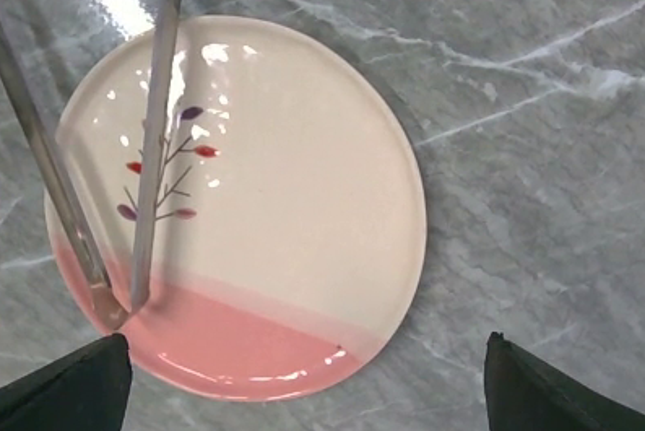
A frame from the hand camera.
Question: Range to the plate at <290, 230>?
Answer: ~0.341 meters.

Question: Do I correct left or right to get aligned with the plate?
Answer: Left.

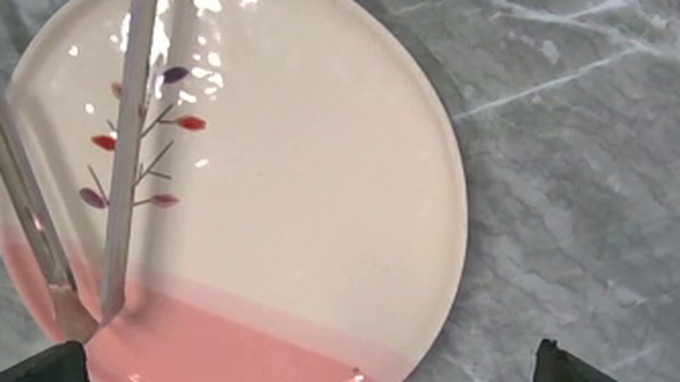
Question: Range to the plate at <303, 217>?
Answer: ~0.340 meters.

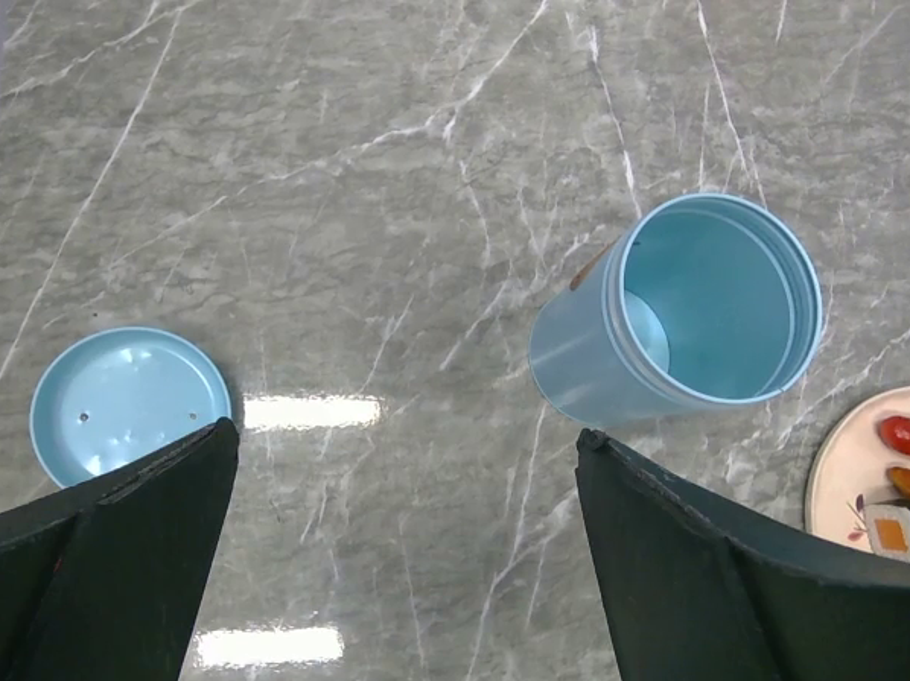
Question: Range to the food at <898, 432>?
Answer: ~0.425 meters.

